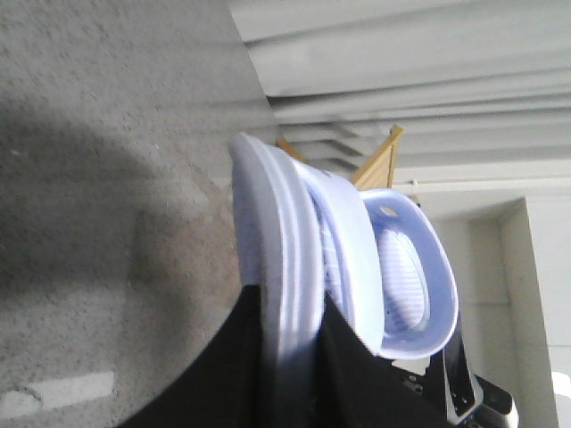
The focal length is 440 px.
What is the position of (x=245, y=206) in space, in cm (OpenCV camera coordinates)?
(-1.1, 0.3, 11.6)

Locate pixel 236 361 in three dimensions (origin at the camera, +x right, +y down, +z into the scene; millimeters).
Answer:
(-9, 29, 78)

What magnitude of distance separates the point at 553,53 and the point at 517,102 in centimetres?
18.3

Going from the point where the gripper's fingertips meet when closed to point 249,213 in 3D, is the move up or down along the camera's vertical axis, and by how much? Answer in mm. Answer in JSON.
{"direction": "up", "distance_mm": 29}

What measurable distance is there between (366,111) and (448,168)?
17.05 inches

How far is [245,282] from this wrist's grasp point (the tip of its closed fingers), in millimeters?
14

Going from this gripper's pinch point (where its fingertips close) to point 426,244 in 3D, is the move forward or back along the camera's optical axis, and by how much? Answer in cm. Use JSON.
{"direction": "forward", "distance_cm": 10.7}

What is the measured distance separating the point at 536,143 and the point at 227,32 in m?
0.863

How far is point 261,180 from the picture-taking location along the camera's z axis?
110 mm

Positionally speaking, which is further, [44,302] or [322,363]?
[44,302]

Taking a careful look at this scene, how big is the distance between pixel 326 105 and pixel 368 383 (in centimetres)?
90.9

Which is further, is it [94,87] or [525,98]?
[525,98]

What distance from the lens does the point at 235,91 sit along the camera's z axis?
2.198ft

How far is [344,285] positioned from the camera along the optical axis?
144 millimetres

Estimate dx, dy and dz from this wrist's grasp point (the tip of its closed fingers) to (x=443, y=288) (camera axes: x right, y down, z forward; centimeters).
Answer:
(7.8, 1.3, 10.2)

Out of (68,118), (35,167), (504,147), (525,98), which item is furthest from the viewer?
(504,147)

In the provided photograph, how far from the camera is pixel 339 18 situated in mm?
672

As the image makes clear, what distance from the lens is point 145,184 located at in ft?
1.277

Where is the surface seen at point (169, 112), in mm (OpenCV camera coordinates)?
(-117, -83, 440)

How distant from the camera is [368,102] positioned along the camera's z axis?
36.79 inches

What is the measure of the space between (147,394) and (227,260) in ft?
0.807

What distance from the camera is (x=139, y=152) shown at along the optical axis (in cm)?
38.0

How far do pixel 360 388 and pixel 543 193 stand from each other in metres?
1.574

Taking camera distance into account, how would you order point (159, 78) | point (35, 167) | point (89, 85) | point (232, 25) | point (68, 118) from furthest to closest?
point (232, 25)
point (159, 78)
point (89, 85)
point (68, 118)
point (35, 167)

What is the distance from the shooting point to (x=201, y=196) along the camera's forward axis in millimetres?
518

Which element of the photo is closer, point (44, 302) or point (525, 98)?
point (44, 302)

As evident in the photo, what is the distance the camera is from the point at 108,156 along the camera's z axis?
0.333 m
